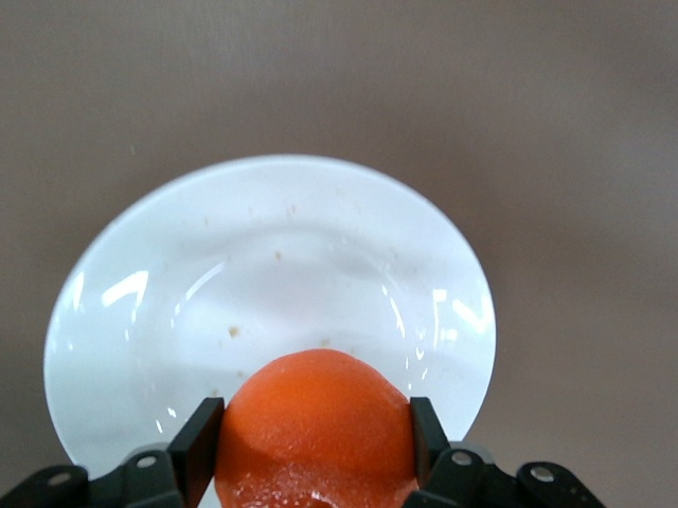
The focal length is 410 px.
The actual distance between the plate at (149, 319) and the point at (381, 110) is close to 6 in.
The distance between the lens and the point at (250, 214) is 8 in.
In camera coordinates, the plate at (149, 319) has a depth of 8 in.
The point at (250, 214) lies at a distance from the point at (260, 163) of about 1 in.
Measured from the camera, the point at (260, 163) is 7 in away.
